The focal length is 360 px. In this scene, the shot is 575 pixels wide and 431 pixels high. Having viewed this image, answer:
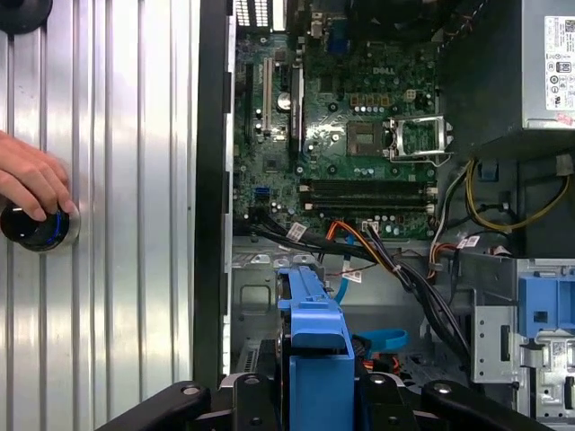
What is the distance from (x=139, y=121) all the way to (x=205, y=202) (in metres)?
0.242

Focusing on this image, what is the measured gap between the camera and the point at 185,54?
1.448ft

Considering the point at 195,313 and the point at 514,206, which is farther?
the point at 514,206

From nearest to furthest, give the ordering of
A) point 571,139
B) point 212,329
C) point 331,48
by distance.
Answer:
point 212,329 < point 571,139 < point 331,48

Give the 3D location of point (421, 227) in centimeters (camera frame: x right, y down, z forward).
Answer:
(16.2, 1.0, 42.3)

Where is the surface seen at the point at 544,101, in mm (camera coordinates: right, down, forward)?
(209, -95, 285)

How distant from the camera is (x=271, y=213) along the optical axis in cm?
41.6

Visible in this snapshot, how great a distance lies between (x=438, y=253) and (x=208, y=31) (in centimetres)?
32.1

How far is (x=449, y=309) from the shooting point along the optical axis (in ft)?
1.128

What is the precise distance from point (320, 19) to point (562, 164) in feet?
0.961

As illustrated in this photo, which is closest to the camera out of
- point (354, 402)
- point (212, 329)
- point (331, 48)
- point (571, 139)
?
point (354, 402)

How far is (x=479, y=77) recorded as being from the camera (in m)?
0.349

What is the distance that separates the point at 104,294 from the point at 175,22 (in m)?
0.348

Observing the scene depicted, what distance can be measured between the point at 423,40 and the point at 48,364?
570mm

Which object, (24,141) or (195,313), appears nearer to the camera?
(195,313)

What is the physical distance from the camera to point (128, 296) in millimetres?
432

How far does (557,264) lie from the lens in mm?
275

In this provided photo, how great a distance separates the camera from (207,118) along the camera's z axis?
26.3cm

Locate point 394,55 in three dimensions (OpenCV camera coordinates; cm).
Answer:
(13.2, -19.8, 42.7)

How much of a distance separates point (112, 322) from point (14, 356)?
124 millimetres

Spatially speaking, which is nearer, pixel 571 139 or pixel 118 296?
pixel 571 139

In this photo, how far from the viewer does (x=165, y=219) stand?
0.435 meters

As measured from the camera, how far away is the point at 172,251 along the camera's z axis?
0.437 metres
